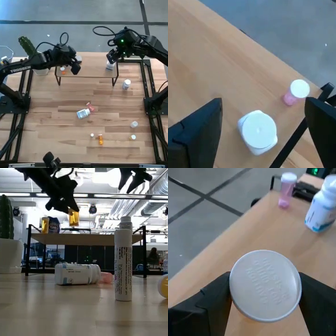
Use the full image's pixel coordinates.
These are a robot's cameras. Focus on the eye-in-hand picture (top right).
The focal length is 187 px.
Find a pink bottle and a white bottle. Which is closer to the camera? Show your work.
Pink bottle: at (296, 91), depth ≈ 24.9 cm
White bottle: at (258, 132), depth ≈ 20.8 cm
Comparison: 20.8 < 24.9
Answer: white bottle
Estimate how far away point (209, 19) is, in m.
0.364
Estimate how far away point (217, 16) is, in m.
0.368
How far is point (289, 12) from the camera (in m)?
1.609
